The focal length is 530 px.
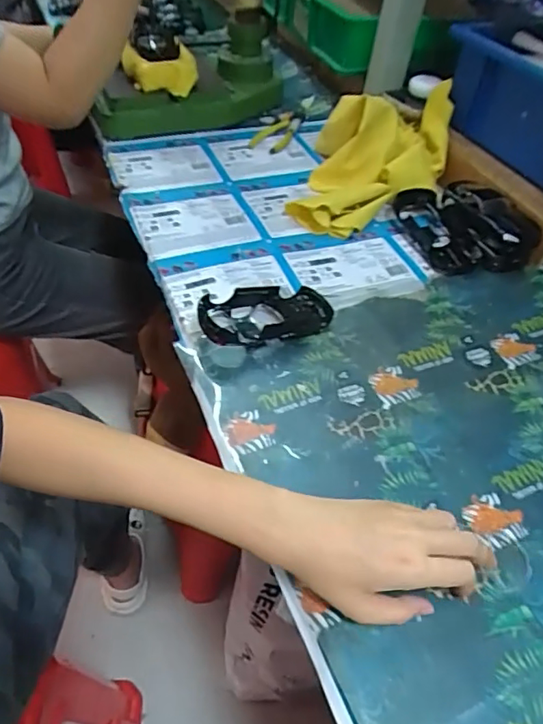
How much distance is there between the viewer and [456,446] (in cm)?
45.0

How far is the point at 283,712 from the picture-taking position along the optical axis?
0.933 m

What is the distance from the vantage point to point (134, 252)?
1105 mm

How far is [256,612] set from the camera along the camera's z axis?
78.2 centimetres

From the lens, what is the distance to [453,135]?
0.741m

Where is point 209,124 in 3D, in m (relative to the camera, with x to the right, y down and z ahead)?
(-0.095, -0.365, 0.819)

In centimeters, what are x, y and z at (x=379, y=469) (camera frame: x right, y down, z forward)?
(8.6, 8.6, 42.4)

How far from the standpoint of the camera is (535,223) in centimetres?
64.4

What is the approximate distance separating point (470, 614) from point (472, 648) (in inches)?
0.84

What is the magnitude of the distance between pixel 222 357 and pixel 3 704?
361 millimetres

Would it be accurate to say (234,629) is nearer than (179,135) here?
No

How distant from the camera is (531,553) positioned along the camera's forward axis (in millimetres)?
392

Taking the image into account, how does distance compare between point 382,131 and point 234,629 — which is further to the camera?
point 234,629

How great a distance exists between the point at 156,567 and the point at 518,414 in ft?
2.729

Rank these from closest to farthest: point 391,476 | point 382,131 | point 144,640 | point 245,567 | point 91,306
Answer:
point 391,476, point 382,131, point 245,567, point 91,306, point 144,640

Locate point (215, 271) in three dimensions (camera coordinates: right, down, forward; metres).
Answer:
(-0.062, -0.099, 0.582)

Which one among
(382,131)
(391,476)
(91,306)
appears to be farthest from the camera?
(91,306)

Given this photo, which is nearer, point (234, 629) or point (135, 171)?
point (135, 171)

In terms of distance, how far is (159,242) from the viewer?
0.618 metres

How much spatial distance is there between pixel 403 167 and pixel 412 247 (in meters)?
0.131

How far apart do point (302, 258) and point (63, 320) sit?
45.9cm

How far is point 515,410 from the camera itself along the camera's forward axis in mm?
488

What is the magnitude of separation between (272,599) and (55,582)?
31.8 centimetres
